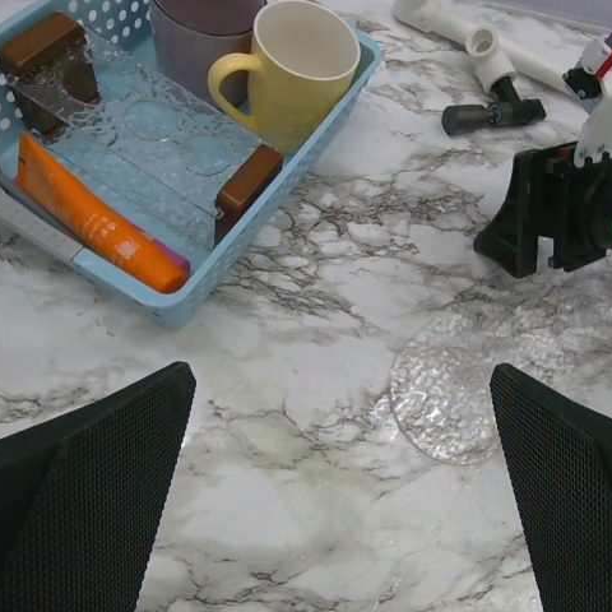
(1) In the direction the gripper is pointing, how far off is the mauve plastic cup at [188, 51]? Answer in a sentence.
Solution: Counting only the direction the gripper points, the mauve plastic cup at [188, 51] is ahead of the jaw tips by 32.0 centimeters.
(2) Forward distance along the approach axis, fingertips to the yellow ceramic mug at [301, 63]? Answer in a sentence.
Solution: Looking down the gripper's axis, the fingertips are behind the yellow ceramic mug at [301, 63] by 31.7 centimeters.
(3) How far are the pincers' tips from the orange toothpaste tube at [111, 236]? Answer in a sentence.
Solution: From the fingertips, the distance to the orange toothpaste tube at [111, 236] comes to 24.7 centimeters.
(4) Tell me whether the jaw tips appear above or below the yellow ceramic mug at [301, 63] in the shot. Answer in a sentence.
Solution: In the shot, the jaw tips are below the yellow ceramic mug at [301, 63].
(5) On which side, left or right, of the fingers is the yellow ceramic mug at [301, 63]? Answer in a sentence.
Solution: With respect to the fingers, the yellow ceramic mug at [301, 63] is located on the left.
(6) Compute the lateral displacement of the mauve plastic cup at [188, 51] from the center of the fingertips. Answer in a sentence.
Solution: With respect to the gripper tips, the lateral displacement of the mauve plastic cup at [188, 51] is 12.9 centimeters to the left.
